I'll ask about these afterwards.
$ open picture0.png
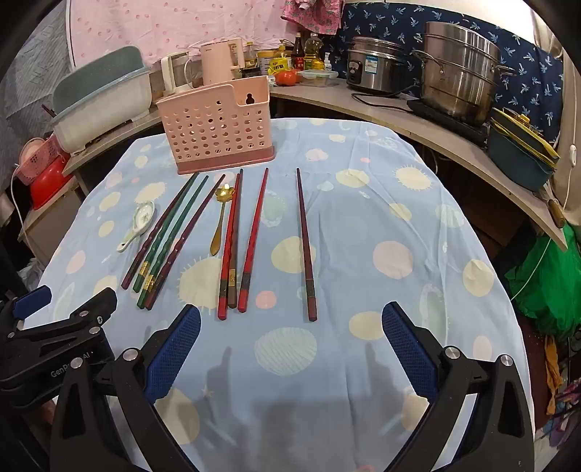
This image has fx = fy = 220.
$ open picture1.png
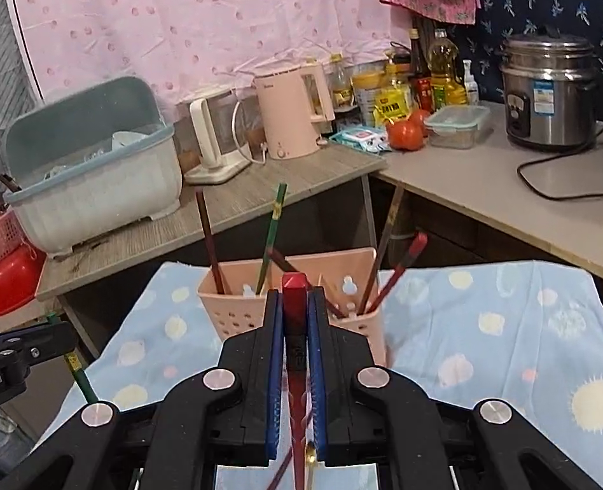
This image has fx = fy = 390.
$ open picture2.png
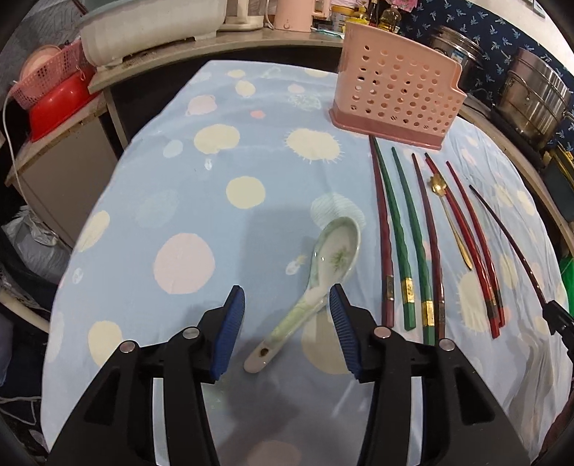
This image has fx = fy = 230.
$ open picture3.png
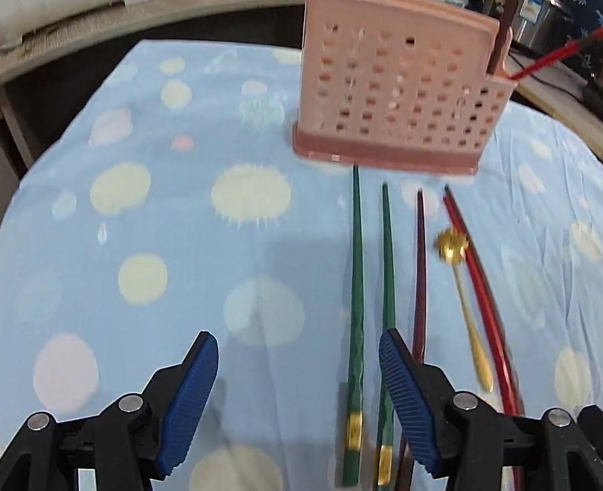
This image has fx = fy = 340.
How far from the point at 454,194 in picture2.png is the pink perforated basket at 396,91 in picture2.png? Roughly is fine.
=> 15 cm
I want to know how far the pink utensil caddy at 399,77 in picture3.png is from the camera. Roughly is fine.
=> 23 cm
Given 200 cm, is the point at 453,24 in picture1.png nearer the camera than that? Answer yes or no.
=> Yes
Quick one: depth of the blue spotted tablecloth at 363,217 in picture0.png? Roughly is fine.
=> 27 cm
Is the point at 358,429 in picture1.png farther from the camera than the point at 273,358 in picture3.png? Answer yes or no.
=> No
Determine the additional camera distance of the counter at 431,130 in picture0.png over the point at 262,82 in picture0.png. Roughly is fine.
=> 16 cm
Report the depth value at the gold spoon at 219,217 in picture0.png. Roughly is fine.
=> 28 cm
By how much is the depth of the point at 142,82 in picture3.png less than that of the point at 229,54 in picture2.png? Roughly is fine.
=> 6 cm
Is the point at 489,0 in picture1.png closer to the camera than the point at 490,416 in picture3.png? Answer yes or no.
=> No
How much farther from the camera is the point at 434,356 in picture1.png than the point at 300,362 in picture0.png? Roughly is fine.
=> 27 cm
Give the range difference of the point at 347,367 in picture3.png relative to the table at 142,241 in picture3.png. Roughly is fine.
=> -4 cm
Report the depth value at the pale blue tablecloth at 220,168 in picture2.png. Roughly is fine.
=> 20 cm
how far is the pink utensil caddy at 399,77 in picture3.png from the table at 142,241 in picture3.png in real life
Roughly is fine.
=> 22 cm
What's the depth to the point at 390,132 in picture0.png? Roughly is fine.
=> 44 cm
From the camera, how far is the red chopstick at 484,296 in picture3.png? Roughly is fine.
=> 22 cm
